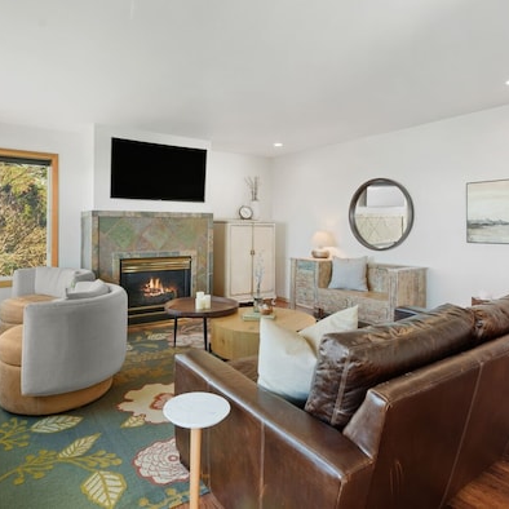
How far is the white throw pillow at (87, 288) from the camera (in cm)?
310.7
